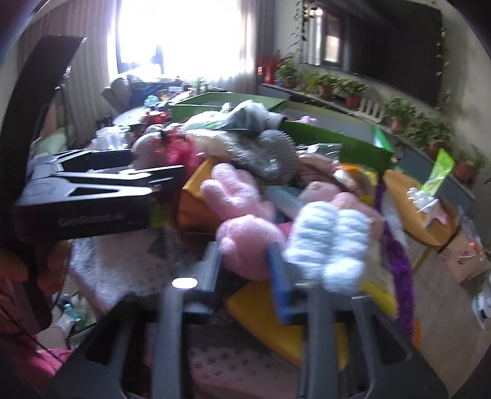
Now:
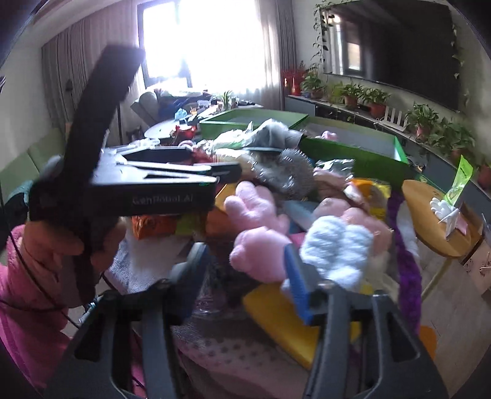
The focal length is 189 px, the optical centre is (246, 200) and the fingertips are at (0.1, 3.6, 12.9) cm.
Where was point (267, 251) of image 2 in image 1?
[257, 243]
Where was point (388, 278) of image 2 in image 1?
[381, 269]
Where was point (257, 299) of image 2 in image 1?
[243, 300]
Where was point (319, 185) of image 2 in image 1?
[302, 170]
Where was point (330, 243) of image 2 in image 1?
[324, 233]
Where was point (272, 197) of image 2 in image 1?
[255, 182]
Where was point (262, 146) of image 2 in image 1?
[239, 128]
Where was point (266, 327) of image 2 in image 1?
[255, 332]
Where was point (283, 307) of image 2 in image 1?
[270, 307]
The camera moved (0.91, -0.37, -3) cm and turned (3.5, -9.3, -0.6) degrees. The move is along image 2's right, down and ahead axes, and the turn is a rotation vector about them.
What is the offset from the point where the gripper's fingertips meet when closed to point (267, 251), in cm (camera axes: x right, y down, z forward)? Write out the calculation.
Match in image 1: (257, 243)
Lens distortion: small
Without the rotation = (257, 243) rotated by (-3.5, 9.3, 0.6) degrees = (288, 257)
Parallax in x = 288 - 267 = 21 px
Pixels from centre = 288 - 246 = 42 px
Depth = (focal length * move right - pixels from centre * move ahead) / parallax = (189 * 0.91 - 42 * (-3)) / 21 = (171.99 - (-126)) / 21 = 297.99 / 21 = 14.2 cm
Right of the camera: about 1.6 cm
Down from the camera: about 4.0 cm
From the fingertips = (right, down, depth) - fingertips = (1.6, 4.0, 14.2) - (0.1, 3.6, 12.9) = (1.5, 0.4, 1.3) cm
Would the fingertips close on that exact spot? maybe
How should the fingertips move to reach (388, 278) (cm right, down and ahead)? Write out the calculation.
Match in image 1: (381, 269)
Lens distortion: significant, but it mostly cancels in the depth
Without the rotation = (381, 269) rotated by (-3.5, 9.3, 0.6) degrees = (438, 296)
Parallax in x = 438 - 388 = 50 px
Pixels from centre = 438 - 246 = 192 px
Depth = (focal length * move right - pixels from centre * move ahead) / parallax = (189 * 0.91 - 192 * (-3)) / 50 = (171.99 - (-576)) / 50 = 747.99 / 50 = 15.0 cm
Right of the camera: about 15.5 cm
Down from the camera: about 8.6 cm
From the fingertips = (right, down, depth) - fingertips = (15.5, 8.6, 15.0) - (0.1, 3.6, 12.9) = (15.4, 5.0, 2.1) cm
Would the fingertips close on that exact spot? no
